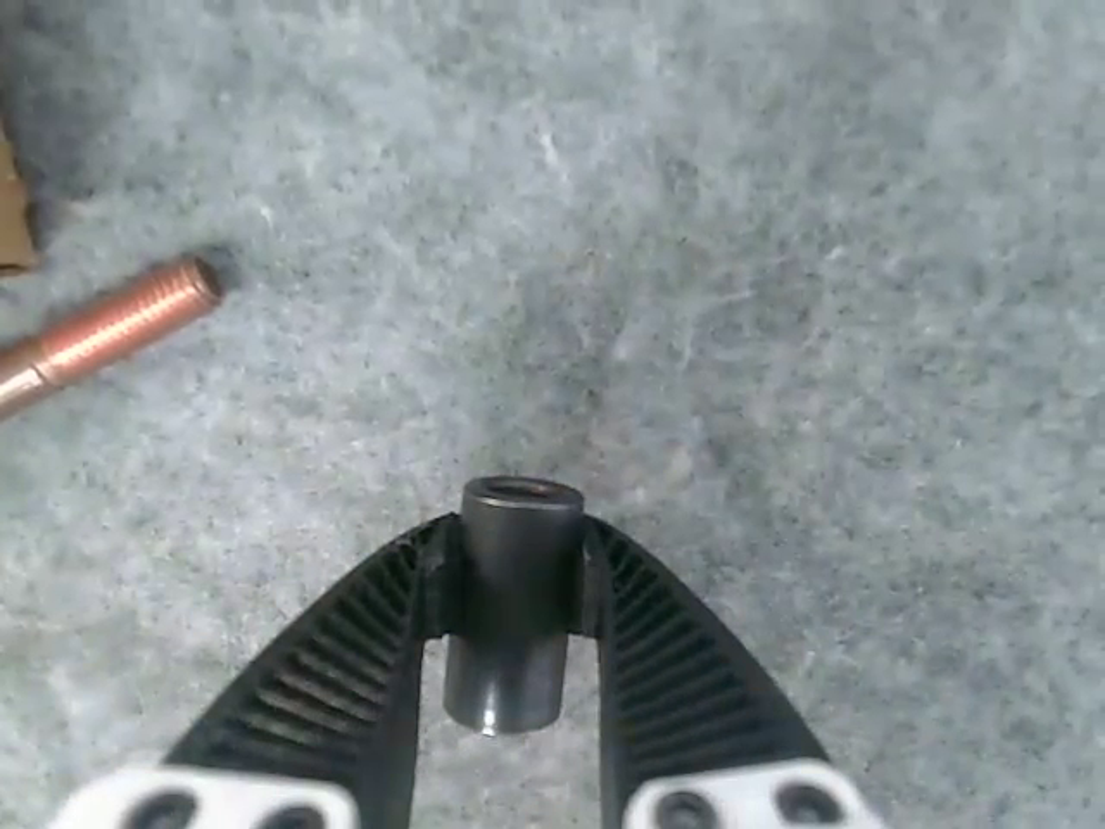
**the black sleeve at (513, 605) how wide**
Approximately 1.8 cm.

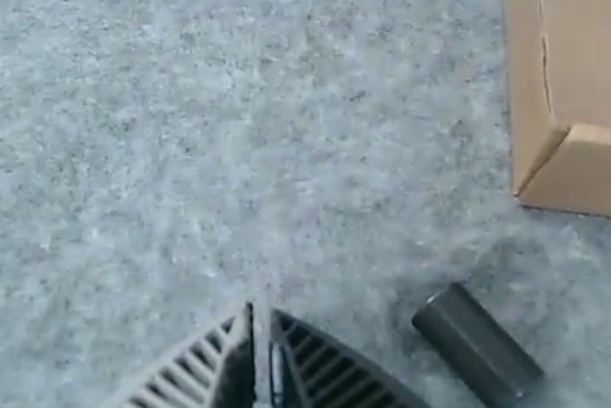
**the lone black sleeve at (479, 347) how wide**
Approximately 1.7 cm.

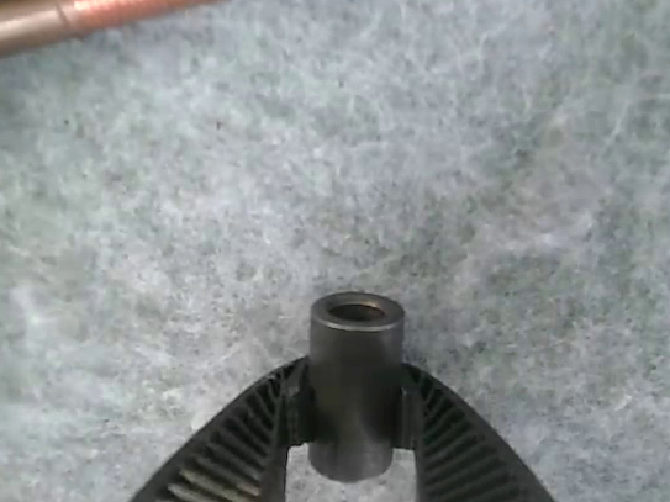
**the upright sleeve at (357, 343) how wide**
Approximately 1.8 cm.

